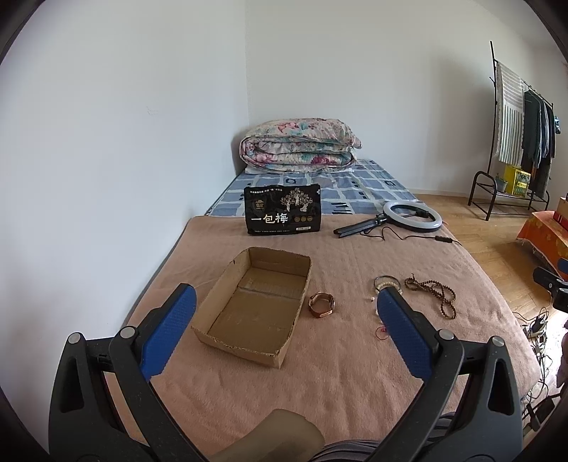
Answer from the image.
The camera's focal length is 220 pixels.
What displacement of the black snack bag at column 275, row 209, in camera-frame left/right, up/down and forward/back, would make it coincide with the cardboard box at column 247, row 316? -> left by 46 millimetres, down by 232 millimetres, back by 250 millimetres
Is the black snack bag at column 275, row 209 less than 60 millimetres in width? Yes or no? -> no
